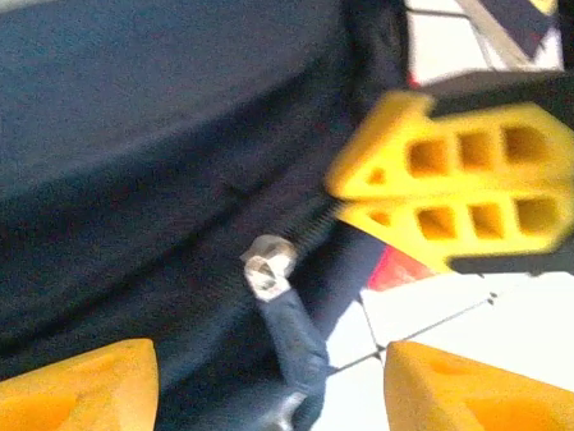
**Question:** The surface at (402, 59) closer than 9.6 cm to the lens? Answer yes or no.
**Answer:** no

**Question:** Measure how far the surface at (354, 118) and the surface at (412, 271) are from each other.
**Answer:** 11.3 cm

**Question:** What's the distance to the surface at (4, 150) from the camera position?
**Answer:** 11.9 cm

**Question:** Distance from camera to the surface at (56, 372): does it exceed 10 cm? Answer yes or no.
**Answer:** no

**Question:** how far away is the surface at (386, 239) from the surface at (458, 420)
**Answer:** 8.3 cm

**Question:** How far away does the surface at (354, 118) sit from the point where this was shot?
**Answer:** 19.9 cm

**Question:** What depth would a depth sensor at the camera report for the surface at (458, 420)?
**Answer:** 6.8 cm

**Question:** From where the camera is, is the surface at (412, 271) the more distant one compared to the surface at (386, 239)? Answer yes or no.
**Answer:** yes

